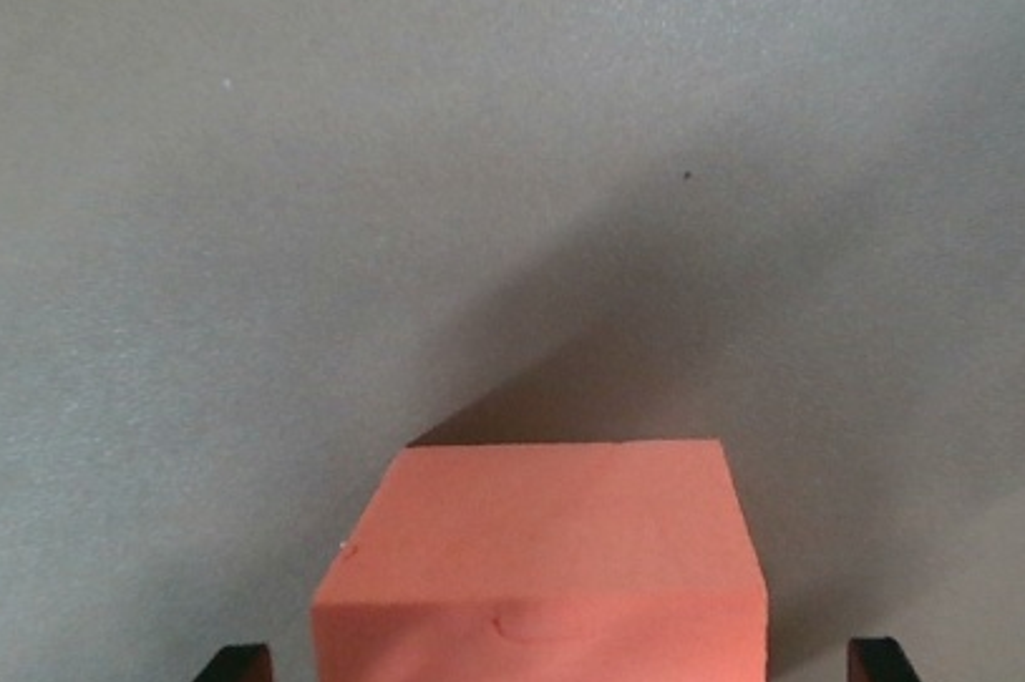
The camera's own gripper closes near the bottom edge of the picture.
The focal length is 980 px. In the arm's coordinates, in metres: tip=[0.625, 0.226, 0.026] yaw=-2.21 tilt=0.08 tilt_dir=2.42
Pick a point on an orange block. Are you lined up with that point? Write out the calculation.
Orange block: pixel (540, 615)
Spot straight below the gripper: (564, 652)
Error right in the image ≈ 0.000 m
Error up in the image ≈ 0.027 m
Image right, in the arm's axes = (cos(yaw), sin(yaw)) = (cos(-2.21), sin(-2.21)) = (-0.597, -0.803)
Image up, in the arm's axes = (-sin(yaw), cos(yaw)) = (0.803, -0.597)
Move = error right · image right + error up · image up = 0.000 · (-0.597, -0.803) + 0.027 · (0.803, -0.597) = (0.022, -0.016) m
New position = tip + move = (0.625, 0.226) + (0.022, -0.016) = (0.647, 0.210) m
Length of the move = √(0.022² + (-0.016)²) = 0.027 m
Lined up (within 0.02 m)? 0.027 ≥ 0.02, so no
